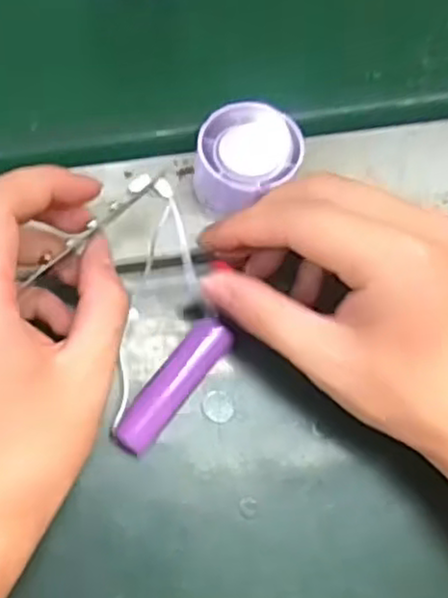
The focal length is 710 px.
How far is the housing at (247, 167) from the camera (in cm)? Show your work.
Endpoints: (242, 101), (242, 209)
Physical size ≈ 4.9 cm
Size in pixels = 209 - 101 = 108 px
Distance = focal length * physical size / size in pixels = 710 * 4.9 / 108 = 32.2 cm
